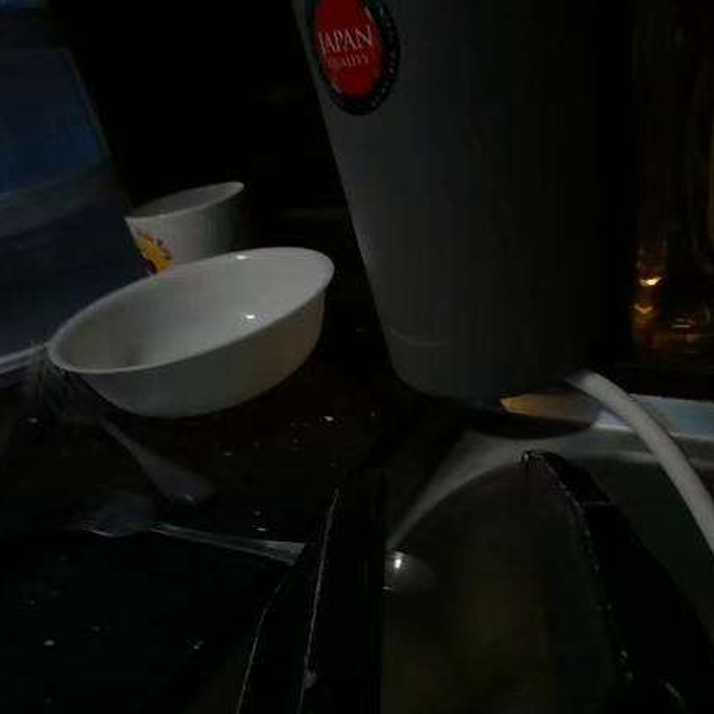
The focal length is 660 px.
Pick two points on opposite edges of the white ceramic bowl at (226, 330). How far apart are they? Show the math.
Actual size ≈ 12.9 cm
Edge pixels: (70, 373), (324, 304)
Size in the image = √((324 - 70)² + (373 - 304)²) = 263 px
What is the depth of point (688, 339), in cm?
31.1
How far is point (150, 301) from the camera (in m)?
0.411
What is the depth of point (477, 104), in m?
0.242
